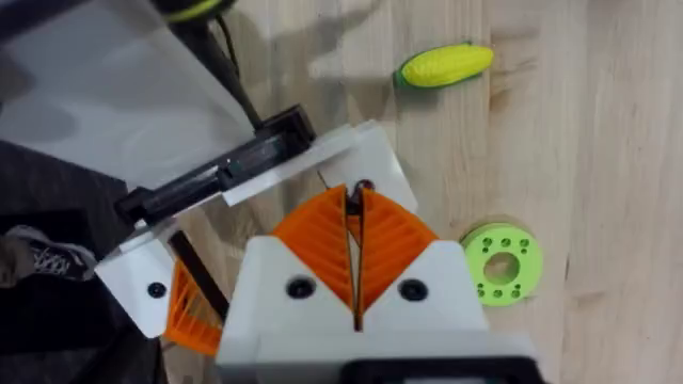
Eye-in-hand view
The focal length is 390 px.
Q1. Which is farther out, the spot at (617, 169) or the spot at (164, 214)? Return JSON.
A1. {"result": "spot at (617, 169)"}

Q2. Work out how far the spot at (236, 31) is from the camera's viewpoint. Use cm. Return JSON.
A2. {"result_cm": 35.6}

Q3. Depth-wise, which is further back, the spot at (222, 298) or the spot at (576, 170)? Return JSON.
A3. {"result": "spot at (576, 170)"}

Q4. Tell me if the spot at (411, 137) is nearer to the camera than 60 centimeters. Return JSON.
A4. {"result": true}

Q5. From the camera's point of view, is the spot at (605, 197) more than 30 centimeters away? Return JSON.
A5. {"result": true}

